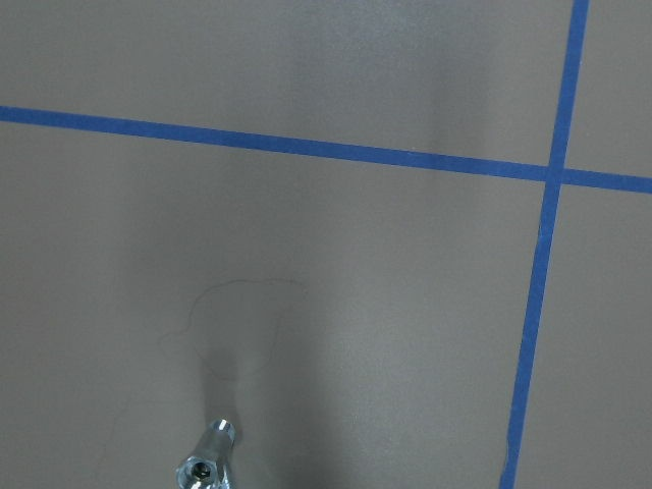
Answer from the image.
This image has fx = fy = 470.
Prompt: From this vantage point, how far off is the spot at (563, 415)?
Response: ~32.4 cm

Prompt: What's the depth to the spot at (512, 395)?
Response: ~32.4 cm

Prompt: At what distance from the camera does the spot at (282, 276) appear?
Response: ~32.1 cm

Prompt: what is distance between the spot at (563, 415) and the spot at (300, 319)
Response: ~19.4 cm

